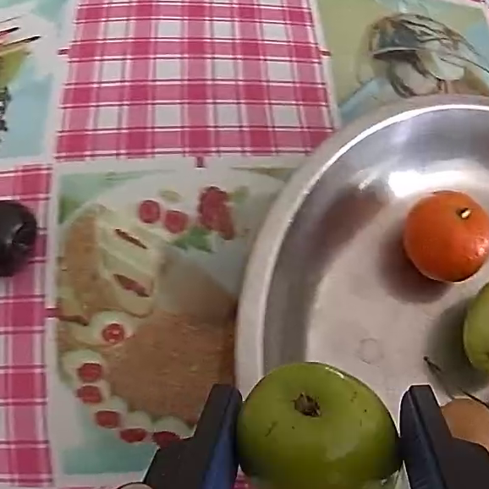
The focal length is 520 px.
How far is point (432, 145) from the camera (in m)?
0.22
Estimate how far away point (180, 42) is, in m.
0.23
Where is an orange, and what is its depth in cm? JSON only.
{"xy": [447, 229], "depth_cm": 19.3}
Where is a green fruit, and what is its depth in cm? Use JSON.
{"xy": [316, 439], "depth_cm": 10.3}
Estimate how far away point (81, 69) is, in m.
0.21
